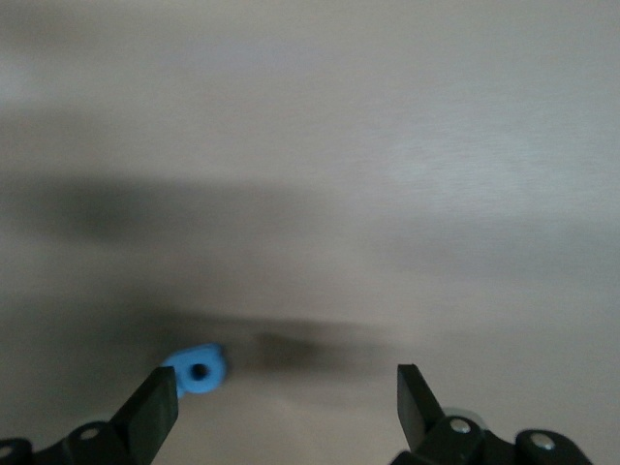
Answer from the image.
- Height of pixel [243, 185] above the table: 0.0cm.
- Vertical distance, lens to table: 19.5cm.
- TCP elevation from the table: 4.0cm.
